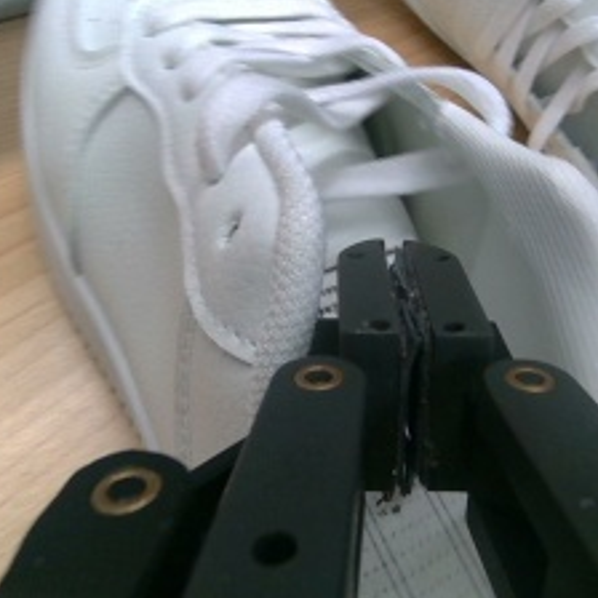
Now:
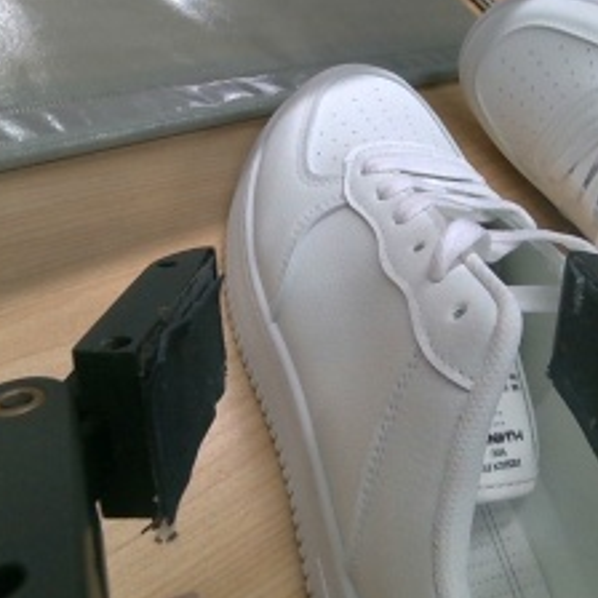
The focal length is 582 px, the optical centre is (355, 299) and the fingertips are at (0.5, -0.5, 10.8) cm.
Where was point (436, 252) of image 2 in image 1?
[203, 135]
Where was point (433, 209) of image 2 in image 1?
[240, 68]
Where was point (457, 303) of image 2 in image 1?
[231, 214]
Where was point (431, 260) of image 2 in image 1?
[200, 150]
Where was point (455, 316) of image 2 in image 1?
[227, 238]
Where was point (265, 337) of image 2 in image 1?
[76, 297]
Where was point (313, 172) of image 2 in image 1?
[86, 49]
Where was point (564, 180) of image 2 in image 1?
[491, 60]
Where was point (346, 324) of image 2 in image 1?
[149, 267]
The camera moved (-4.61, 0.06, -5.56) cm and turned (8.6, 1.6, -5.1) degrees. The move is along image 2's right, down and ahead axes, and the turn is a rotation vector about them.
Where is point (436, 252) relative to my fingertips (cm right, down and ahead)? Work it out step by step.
Same point in image 1: (203, 135)
Lens distortion: small
With the camera's turn undone = (203, 135) rotated by (-8.6, -1.6, 5.1) degrees = (202, 212)
Shift in x = 202 - 436 = -234 px
Pixels from centre = 202 - 355 = -153 px
Depth = (focal length * move right - pixels from centre * move ahead) / shift = (582 * (-4.61) - (-153) * (-5.56)) / (-234) = (-2683.02 - 850.68) / (-234) = -3533.7 / (-234) = 15.1 cm
Right of the camera = (x - centre x) * depth / focal length = (436 - 355) * 15.1 / 582 = 2.1 cm
Down from the camera = (y - centre y) * depth / focal length = (252 - 299) * 15.1 / 582 = -1.2 cm
From the fingertips = (right, down, depth) - fingertips = (2.1, -1.2, 15.1) - (0.5, -0.5, 10.8) = (1.6, -0.7, 4.3) cm
Is that point where the fingertips would close? no
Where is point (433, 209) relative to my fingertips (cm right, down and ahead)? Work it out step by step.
Same point in image 1: (240, 68)
Lens distortion: small
With the camera's turn undone = (240, 68) rotated by (-8.6, -1.6, 5.1) degrees = (245, 154)
Shift in x = 245 - 433 = -188 px
Pixels from centre = 245 - 355 = -110 px
Depth = (focal length * move right - pixels from centre * move ahead) / shift = (582 * (-4.61) - (-110) * (-5.56)) / (-188) = (-2683.02 - 611.6) / (-188) = -3294.62 / (-188) = 17.5 cm
Right of the camera = (x - centre x) * depth / focal length = (433 - 355) * 17.5 / 582 = 2.3 cm
Down from the camera = (y - centre y) * depth / focal length = (209 - 299) * 17.5 / 582 = -2.7 cm
From the fingertips = (right, down, depth) - fingertips = (2.3, -2.7, 17.5) - (0.5, -0.5, 10.8) = (1.8, -2.2, 6.7) cm
Is that point where the fingertips would close? no
